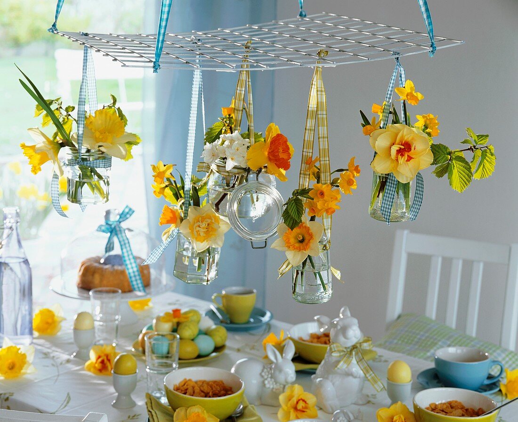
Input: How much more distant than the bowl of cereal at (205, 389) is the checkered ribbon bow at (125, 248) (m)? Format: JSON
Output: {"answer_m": 0.44}
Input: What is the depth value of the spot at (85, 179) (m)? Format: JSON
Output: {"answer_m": 1.51}
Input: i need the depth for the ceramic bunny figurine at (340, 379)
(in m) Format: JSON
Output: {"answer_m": 1.68}
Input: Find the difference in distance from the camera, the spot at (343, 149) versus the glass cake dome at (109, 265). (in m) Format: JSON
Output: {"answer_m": 0.75}
